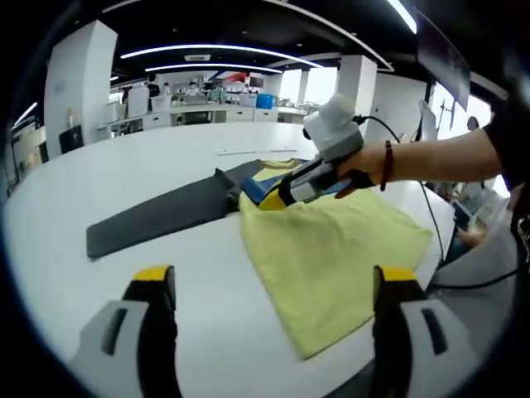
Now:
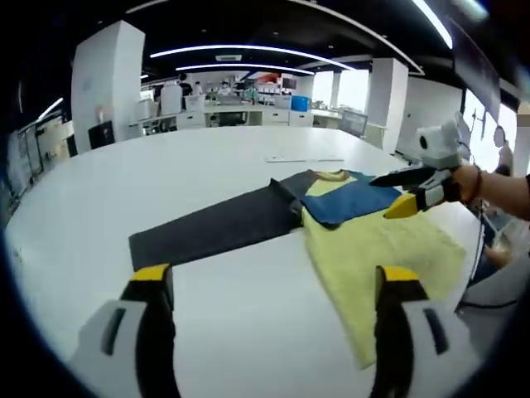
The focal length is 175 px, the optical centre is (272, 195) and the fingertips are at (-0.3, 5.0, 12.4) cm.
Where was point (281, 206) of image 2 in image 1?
[220, 193]
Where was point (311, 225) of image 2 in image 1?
[247, 209]
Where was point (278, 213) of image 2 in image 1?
[216, 199]
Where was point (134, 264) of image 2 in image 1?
[88, 252]
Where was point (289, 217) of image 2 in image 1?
[225, 202]
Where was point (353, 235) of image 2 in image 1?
[293, 217]
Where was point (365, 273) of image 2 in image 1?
[305, 255]
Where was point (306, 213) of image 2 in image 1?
[245, 198]
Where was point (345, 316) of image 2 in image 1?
[278, 300]
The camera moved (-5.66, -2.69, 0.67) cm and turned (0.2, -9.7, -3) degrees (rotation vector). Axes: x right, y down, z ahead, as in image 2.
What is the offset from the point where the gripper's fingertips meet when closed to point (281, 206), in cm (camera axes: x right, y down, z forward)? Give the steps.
Match in image 1: (220, 193)
Lens distortion: small
Corrected for the turn = (220, 193) rotated by (-0.2, 9.7, 3) degrees = (251, 192)
Shift in x = 251 - 281 = -30 px
Pixels from centre = 251 - 272 = -21 px
Depth = (focal length * move right - pixels from centre * move ahead) / shift = (175 * (-5.66) - (-21) * 0.67) / (-30) = (-990.5 - (-14.07)) / (-30) = -976.43 / (-30) = 32.5 cm
Right of the camera = (x - centre x) * depth / focal length = (281 - 272) * 32.5 / 175 = 1.7 cm
Down from the camera = (y - centre y) * depth / focal length = (206 - 195) * 32.5 / 175 = 2.0 cm
From the fingertips = (right, down, depth) - fingertips = (1.7, 2.0, 32.5) - (-0.3, 5.0, 12.4) = (2.0, -3.0, 20.1) cm
Between the fingers? no
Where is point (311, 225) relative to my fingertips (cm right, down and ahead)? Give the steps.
Match in image 1: (247, 209)
Lens distortion: small
Corrected for the turn = (247, 209) rotated by (-0.2, 9.7, 3) degrees = (276, 209)
Shift in x = 276 - 311 = -35 px
Pixels from centre = 276 - 272 = 4 px
Depth = (focal length * move right - pixels from centre * move ahead) / shift = (175 * (-5.66) - 4 * 0.67) / (-35) = (-990.5 - 2.68) / (-35) = -993.18 / (-35) = 28.4 cm
Right of the camera: about 6.6 cm
Down from the camera: about 5.0 cm
From the fingertips = (right, down, depth) - fingertips = (6.6, 5.0, 28.4) - (-0.3, 5.0, 12.4) = (6.9, 0.0, 16.0) cm
Between the fingers? no
